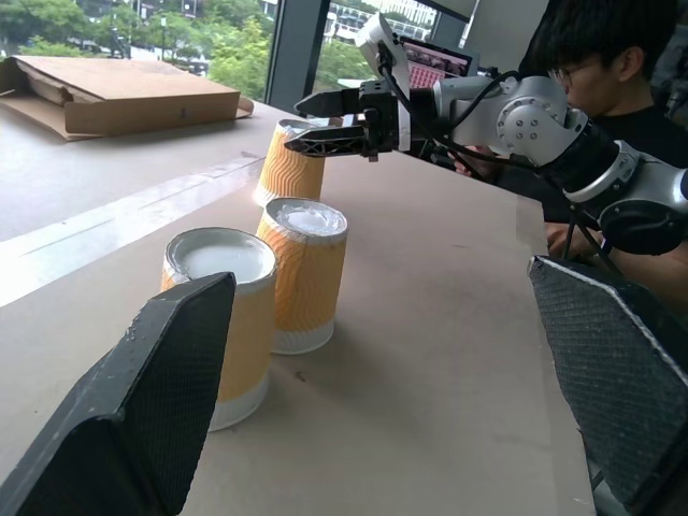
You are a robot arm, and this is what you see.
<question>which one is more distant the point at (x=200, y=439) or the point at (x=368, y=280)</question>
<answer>the point at (x=368, y=280)</answer>
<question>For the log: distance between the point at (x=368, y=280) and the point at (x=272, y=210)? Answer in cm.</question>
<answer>13.9cm</answer>
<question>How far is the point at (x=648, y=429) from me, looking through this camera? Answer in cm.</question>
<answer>6.1cm</answer>
